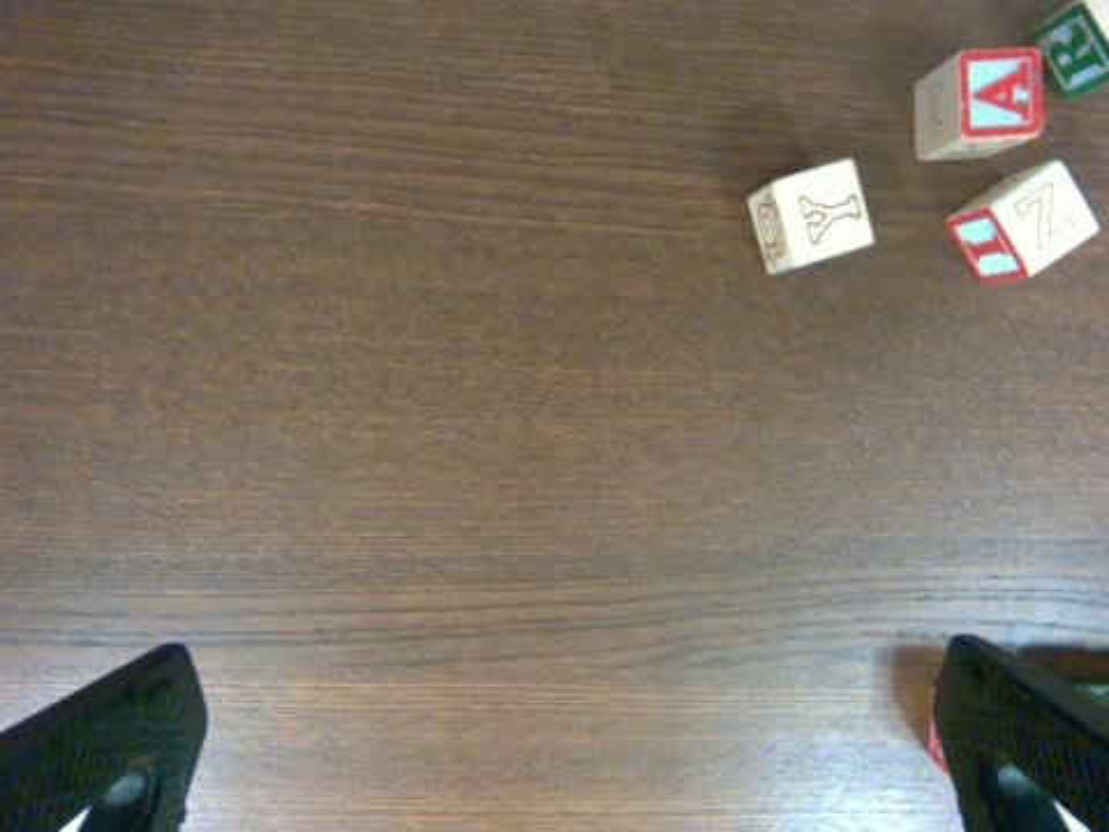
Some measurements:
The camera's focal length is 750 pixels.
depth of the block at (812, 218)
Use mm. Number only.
257
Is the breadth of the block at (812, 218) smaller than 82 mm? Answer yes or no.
yes
